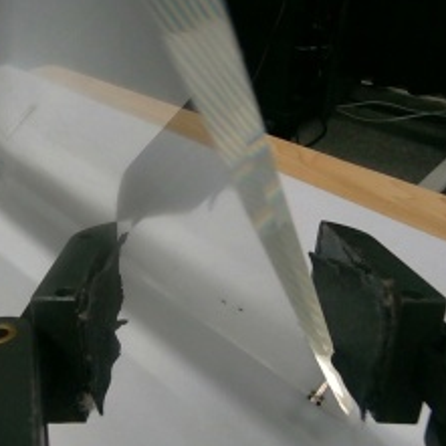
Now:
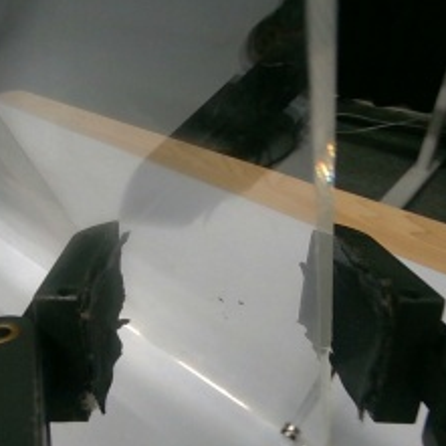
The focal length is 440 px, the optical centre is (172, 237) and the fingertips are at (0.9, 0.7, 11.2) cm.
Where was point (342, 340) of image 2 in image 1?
[401, 292]
